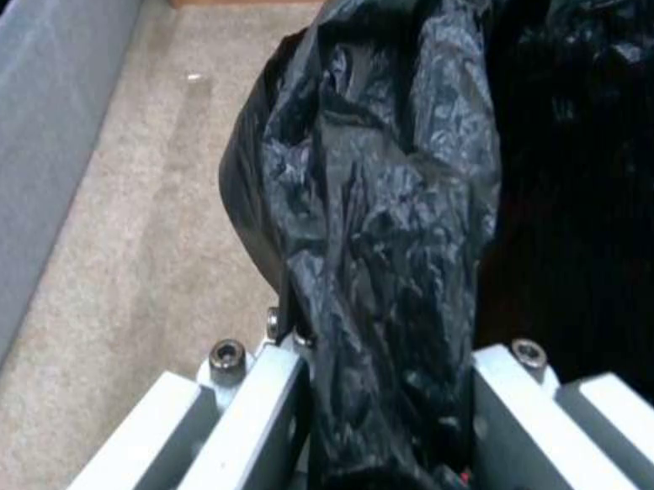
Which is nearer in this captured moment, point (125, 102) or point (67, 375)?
point (67, 375)

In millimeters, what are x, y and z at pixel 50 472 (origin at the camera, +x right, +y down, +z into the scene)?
(-286, 178, 416)

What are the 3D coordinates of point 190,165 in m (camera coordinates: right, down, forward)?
(-0.213, -0.093, 0.637)

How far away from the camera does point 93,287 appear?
0.526 meters

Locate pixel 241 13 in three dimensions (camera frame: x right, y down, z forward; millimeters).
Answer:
(-179, -366, 857)

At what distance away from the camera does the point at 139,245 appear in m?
0.561

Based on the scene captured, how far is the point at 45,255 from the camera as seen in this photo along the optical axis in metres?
0.539

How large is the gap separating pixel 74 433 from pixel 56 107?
338mm

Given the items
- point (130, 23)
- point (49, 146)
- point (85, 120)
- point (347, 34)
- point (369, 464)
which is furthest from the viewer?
point (130, 23)

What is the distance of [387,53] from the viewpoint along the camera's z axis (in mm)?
120

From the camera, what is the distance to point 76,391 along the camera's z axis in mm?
458

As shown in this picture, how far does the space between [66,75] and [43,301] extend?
24.8cm

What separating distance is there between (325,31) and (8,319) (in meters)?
0.536

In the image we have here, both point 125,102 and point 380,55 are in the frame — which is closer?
point 380,55

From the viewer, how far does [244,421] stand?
0.270ft

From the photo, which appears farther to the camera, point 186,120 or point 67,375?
point 186,120

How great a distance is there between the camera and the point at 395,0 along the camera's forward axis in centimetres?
11.9

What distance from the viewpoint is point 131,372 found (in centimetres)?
47.0

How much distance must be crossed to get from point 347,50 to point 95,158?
0.651m

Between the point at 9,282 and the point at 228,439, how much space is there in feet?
1.761

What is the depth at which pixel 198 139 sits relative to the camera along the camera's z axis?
0.666 meters

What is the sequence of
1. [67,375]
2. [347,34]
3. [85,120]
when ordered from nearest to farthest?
1. [347,34]
2. [67,375]
3. [85,120]

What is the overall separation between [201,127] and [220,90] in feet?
0.261
